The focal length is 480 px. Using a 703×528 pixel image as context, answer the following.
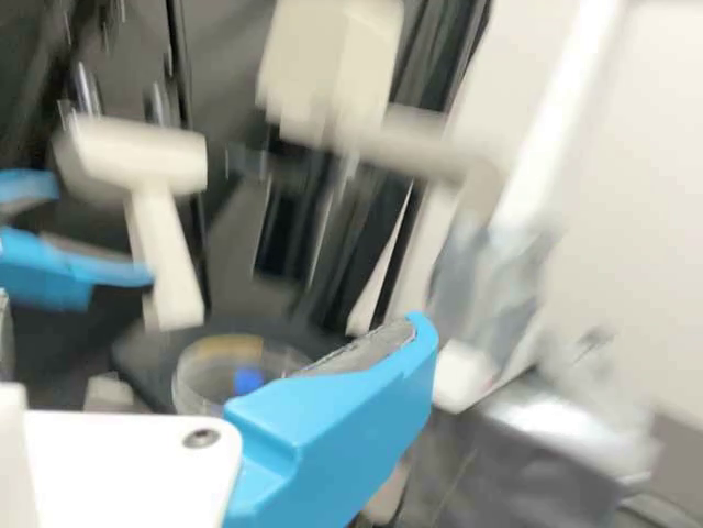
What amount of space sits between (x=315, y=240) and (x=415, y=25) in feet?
2.639

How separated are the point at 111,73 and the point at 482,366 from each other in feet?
2.243

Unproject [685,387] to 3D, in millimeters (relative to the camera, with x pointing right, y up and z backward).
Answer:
(584, -220, -858)

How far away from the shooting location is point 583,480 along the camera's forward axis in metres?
0.206

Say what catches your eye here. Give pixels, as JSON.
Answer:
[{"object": "dish", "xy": [196, 383]}]

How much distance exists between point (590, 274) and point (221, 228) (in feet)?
2.595

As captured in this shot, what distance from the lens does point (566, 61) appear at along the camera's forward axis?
0.759 ft

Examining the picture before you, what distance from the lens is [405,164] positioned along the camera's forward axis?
266mm

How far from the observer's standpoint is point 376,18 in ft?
0.991

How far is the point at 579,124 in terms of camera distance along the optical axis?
0.740 ft

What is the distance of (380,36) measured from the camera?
309 mm

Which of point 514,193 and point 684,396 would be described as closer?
point 514,193

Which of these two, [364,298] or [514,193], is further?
[364,298]

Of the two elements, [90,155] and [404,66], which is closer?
[90,155]

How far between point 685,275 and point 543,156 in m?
0.802

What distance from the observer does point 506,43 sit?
39.77 inches

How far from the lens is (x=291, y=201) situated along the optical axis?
33.9 cm

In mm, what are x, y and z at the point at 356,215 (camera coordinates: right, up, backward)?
(1, 112, -1099)
